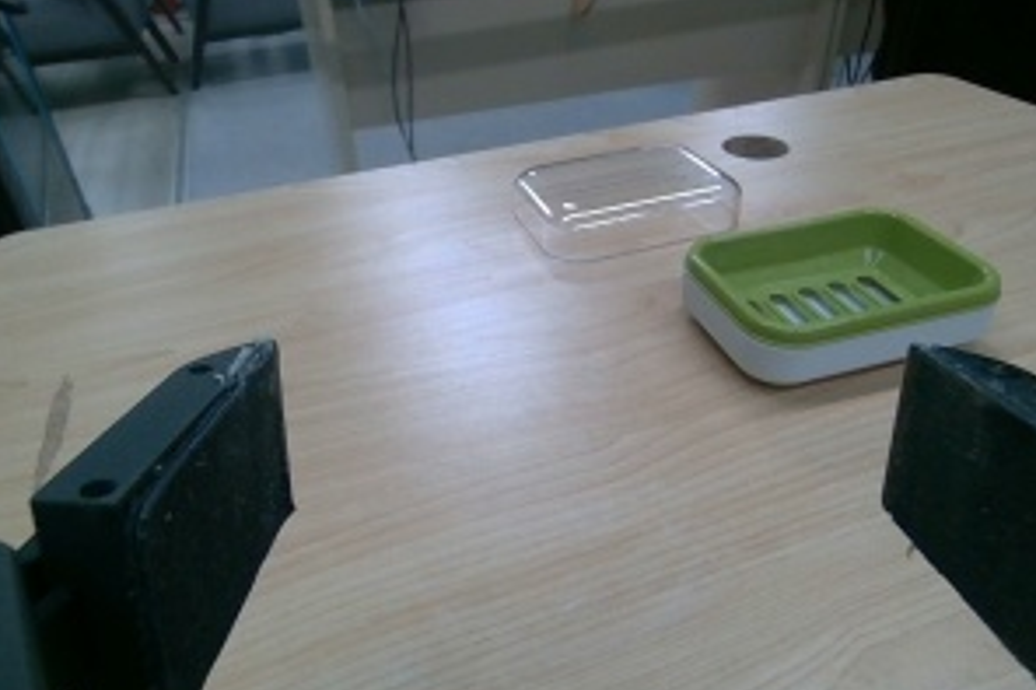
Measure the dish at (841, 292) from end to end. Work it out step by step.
Real size ~ 13.9 cm
Opposite edges: (697, 322), (993, 266)
Apparent size = sqrt((993 - 697)**2 + (322 - 266)**2) = 301 px
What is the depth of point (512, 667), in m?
0.25
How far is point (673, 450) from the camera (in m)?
0.32
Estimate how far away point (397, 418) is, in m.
0.35
